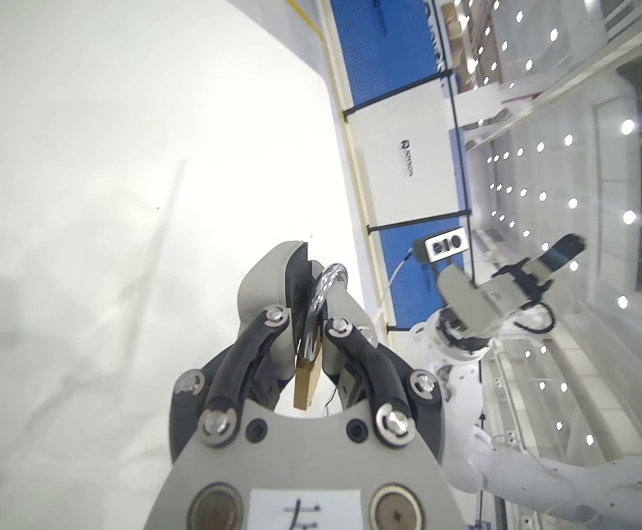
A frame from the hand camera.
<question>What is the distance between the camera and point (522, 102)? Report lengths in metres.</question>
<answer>3.578 meters</answer>
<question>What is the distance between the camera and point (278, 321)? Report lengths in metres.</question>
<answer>0.092 meters</answer>
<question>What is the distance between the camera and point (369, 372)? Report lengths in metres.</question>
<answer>0.073 meters</answer>
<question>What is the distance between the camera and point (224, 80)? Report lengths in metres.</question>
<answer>0.254 meters</answer>
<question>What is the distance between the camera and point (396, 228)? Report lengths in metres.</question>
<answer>2.840 meters</answer>
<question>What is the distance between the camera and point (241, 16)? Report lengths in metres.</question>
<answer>0.281 meters</answer>
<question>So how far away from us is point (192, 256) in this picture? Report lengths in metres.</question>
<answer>0.208 meters</answer>
